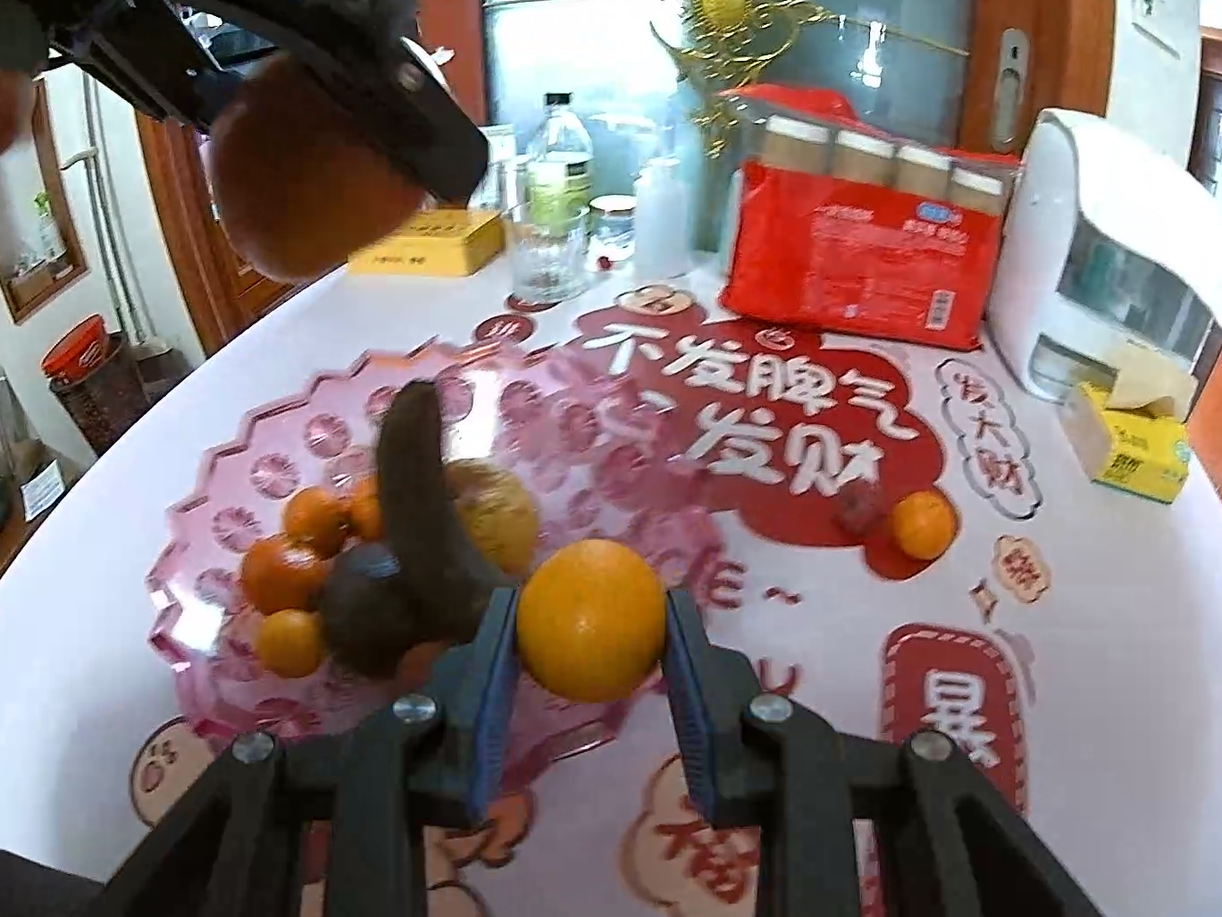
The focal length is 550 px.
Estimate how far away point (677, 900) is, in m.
0.17
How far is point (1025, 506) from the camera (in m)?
0.32
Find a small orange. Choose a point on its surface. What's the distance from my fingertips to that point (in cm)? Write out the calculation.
Where the fingertips would meet: pixel (594, 612), depth ≈ 12.9 cm
Small orange: pixel (595, 602), depth ≈ 10.7 cm
Ahead = object depth − fingertip depth = 10.7 − 12.9 = -2.2 cm
Right of the fingertips ≈ 0.0 cm
Down from the fingertips ≈ -0.8 cm
Total distance = √(ahead² + right² + down²) = √((-2.2)² + 0.0² + (-0.8)²) = 2.3 cm
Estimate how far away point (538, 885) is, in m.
0.17
